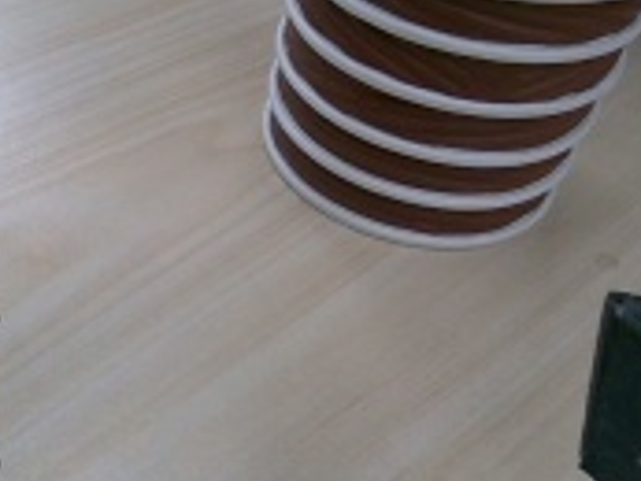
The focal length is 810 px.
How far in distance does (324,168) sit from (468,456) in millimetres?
83

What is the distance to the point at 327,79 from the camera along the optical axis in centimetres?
20.4

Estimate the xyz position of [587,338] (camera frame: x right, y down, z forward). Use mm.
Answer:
(65, 25, 211)

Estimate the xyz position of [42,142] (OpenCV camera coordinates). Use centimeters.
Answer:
(-8.0, -2.9, 22.6)

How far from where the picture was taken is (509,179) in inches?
8.28

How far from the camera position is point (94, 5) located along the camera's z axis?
0.920ft

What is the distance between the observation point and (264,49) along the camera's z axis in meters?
0.28

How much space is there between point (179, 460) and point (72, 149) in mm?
104

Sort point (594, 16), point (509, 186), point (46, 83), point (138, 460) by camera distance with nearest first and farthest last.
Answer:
point (138, 460)
point (594, 16)
point (509, 186)
point (46, 83)

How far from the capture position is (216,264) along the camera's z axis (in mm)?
205

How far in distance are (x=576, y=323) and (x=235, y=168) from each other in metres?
0.10

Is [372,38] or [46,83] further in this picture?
[46,83]

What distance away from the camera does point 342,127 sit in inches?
8.03

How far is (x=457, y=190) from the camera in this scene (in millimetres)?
209

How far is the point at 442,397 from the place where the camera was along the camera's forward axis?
0.621 ft

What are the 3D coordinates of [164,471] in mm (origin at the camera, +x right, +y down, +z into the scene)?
(-32, 48, 162)

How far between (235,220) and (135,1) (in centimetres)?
11.4

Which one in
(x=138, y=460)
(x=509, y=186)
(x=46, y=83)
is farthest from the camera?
(x=46, y=83)

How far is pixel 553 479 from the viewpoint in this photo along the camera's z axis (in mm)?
180

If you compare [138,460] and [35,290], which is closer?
[138,460]

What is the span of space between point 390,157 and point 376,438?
70 millimetres

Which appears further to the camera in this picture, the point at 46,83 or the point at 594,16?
the point at 46,83
